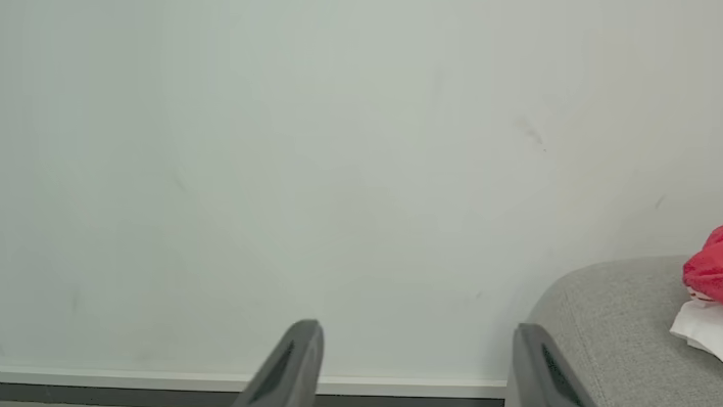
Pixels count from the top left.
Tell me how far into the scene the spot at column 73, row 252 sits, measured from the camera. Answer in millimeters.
729 millimetres
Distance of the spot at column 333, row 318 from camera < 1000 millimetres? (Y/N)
Y
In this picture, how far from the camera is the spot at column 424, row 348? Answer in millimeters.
689 millimetres
